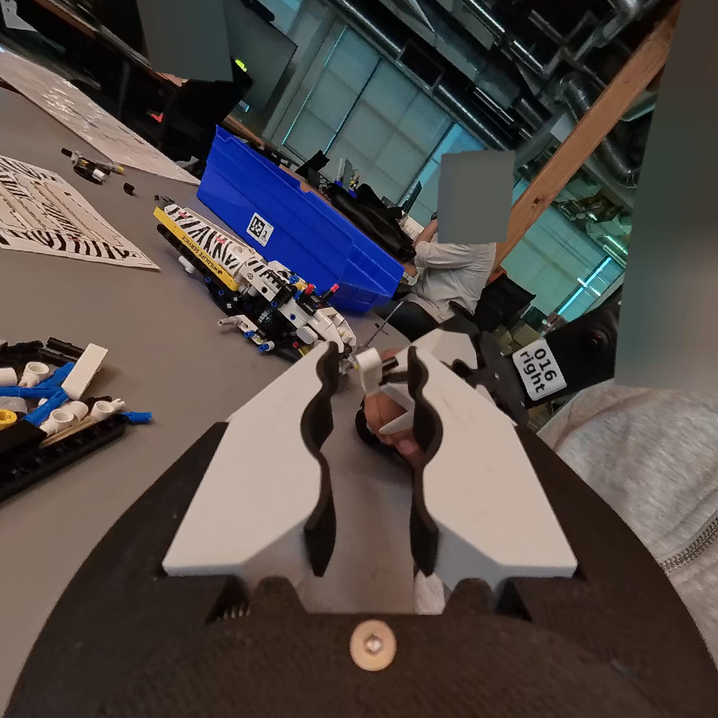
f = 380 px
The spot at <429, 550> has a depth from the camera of 2.8 in.
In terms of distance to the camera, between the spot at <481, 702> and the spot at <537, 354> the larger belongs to the spot at <537, 354>.
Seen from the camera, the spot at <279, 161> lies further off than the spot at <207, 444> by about 171.4 in.
